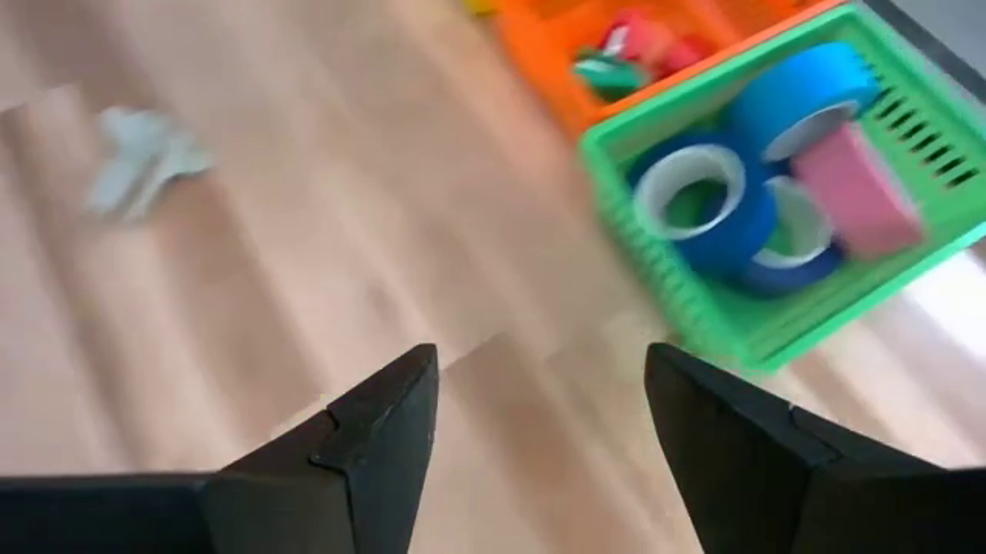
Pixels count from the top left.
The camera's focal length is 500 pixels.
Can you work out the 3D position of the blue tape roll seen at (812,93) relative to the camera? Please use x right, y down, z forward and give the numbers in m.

(0.127, -0.076, 0.203)

